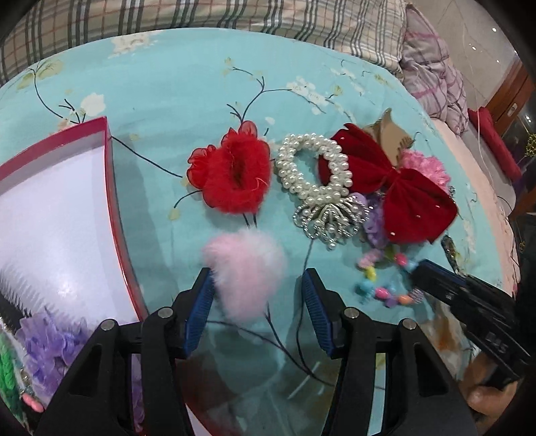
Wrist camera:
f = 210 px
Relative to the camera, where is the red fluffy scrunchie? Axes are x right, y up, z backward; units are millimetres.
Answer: [-16, 27, -122]
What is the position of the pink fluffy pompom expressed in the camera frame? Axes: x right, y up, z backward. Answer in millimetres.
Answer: [-6, -26, -100]
